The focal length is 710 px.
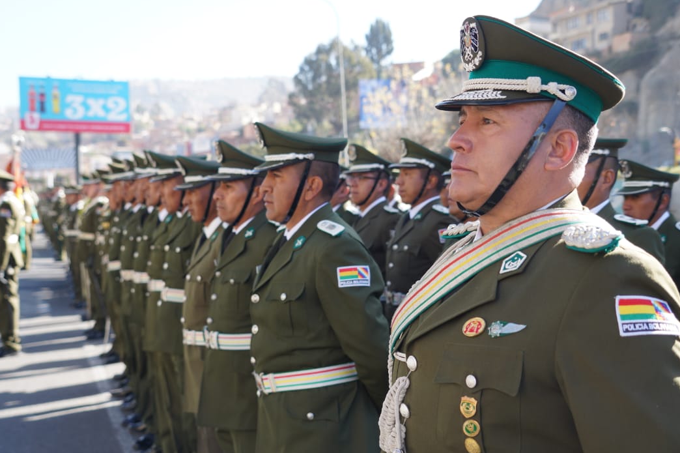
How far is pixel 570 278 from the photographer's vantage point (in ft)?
5.06

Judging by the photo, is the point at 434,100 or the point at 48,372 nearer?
the point at 48,372

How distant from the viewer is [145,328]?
567 cm

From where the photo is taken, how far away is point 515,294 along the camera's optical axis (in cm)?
162

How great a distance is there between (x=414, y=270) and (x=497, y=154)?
4.21 metres

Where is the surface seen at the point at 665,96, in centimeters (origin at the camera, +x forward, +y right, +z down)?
(3938, 1807, -722)

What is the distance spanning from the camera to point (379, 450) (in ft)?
10.3

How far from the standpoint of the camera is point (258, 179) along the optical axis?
173 inches

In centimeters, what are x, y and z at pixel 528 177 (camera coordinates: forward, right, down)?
(172, 46, -12)

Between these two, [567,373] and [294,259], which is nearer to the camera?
[567,373]

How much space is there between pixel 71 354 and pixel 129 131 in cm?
2900

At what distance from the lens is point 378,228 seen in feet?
23.3

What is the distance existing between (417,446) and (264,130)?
2267mm

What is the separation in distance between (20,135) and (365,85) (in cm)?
1557

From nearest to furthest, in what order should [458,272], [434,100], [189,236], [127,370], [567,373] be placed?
1. [567,373]
2. [458,272]
3. [189,236]
4. [127,370]
5. [434,100]

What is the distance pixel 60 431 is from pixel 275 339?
4238 millimetres

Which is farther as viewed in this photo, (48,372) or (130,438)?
(48,372)

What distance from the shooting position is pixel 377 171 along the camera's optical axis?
747 centimetres

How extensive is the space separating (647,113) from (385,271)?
3823 centimetres

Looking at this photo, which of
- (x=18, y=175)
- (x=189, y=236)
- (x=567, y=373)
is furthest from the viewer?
(x=18, y=175)

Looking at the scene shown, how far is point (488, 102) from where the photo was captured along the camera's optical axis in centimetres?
170

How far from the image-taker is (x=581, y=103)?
1.75 m

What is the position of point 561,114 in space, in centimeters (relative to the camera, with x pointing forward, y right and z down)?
(172, 54, -27)
